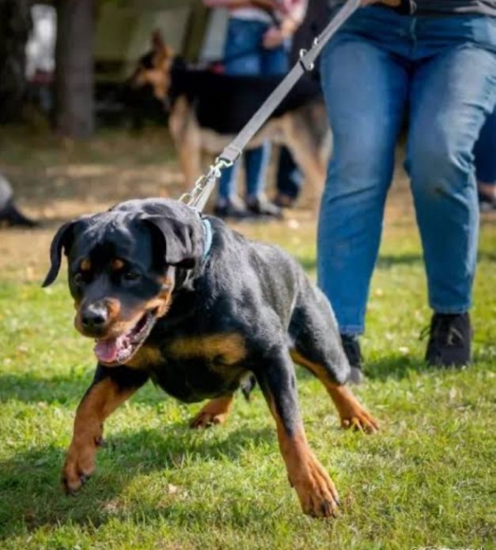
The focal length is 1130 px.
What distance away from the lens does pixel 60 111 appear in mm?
17422

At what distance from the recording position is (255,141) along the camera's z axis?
38.0ft

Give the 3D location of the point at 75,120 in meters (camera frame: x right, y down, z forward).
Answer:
(-2.64, -2.38, 17.38)

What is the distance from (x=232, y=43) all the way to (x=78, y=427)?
869 centimetres

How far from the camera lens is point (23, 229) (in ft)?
37.1

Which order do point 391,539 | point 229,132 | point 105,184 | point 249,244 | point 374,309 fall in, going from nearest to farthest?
point 391,539, point 249,244, point 374,309, point 229,132, point 105,184

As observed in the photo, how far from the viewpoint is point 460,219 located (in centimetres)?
528

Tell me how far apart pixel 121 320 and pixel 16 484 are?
0.91 meters

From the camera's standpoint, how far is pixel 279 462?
414 centimetres

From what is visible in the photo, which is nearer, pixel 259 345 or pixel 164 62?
pixel 259 345

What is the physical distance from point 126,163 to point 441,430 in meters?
12.1

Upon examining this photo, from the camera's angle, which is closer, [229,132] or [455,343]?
[455,343]

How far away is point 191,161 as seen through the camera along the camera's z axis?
12203 millimetres

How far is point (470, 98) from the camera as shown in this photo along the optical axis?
5055 mm

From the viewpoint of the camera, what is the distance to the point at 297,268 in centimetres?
439

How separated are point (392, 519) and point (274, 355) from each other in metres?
0.65

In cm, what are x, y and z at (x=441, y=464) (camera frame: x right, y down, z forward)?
(69, 68, 405)

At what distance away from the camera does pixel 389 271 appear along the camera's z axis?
8.77 meters

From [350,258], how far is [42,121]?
1395 cm

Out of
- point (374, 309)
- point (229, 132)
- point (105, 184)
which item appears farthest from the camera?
point (105, 184)

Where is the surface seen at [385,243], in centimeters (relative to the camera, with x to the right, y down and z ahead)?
(127, -29, 1046)

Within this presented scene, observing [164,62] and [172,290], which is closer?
[172,290]

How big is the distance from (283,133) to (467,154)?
6742mm
